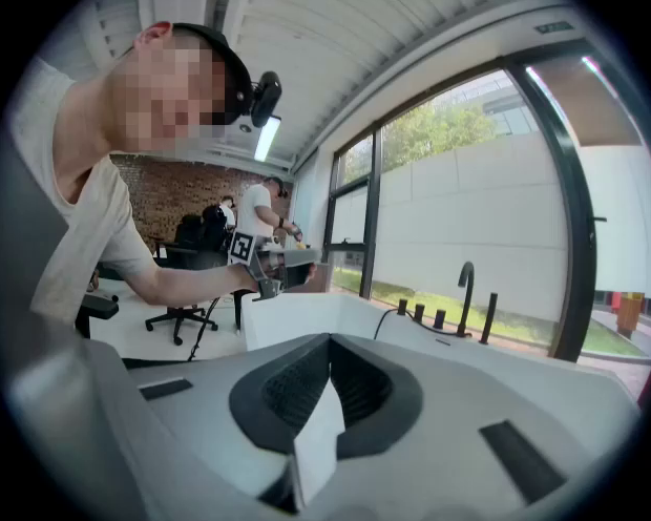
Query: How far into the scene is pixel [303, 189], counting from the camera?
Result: Pixel [303, 189] sits about 2.807 m away.
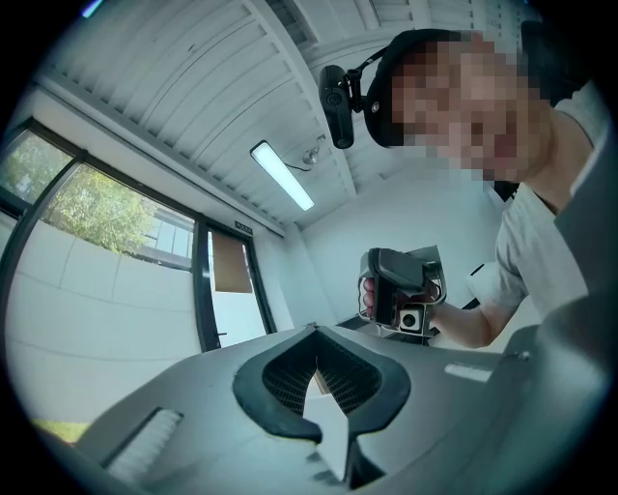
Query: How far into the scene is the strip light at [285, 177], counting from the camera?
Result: The strip light at [285, 177] sits about 1.450 m away.
